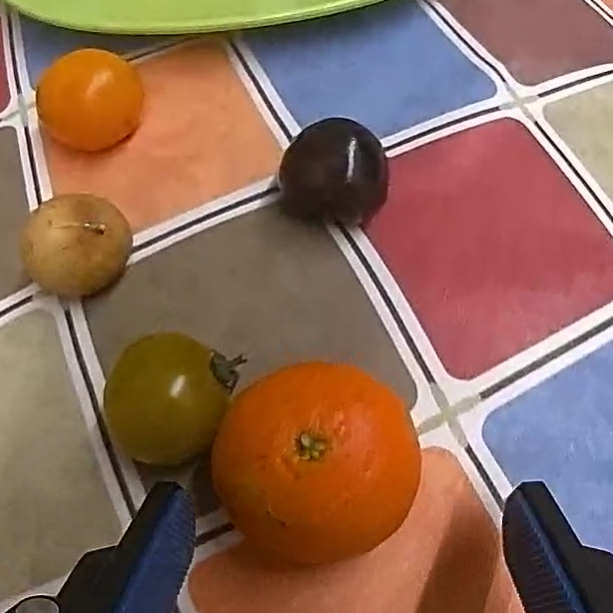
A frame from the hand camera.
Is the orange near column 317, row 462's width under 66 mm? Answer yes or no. yes
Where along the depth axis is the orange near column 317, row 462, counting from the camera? That's 106 mm.
